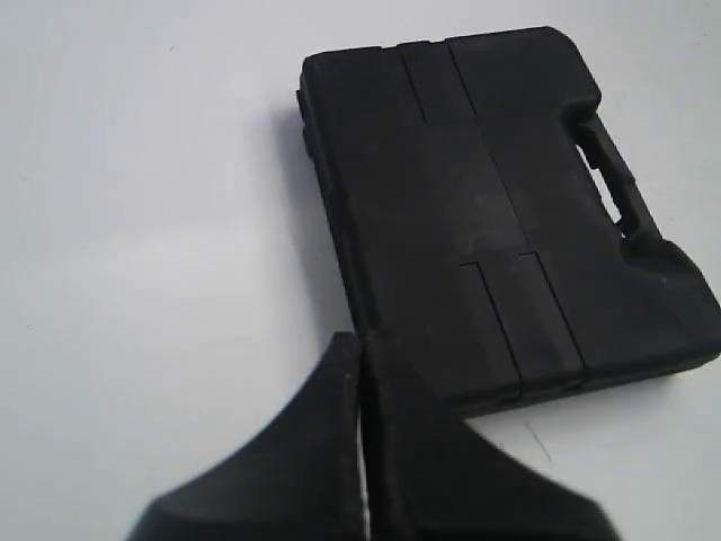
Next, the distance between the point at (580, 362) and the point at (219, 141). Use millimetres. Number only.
295
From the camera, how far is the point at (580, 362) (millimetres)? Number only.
309
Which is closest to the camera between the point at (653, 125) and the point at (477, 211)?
point at (477, 211)
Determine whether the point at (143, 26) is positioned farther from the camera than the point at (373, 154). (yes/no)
Yes.
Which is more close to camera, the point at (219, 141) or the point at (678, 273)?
point at (678, 273)
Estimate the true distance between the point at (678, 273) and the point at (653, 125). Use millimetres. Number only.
168
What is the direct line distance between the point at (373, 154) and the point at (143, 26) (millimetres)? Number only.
256
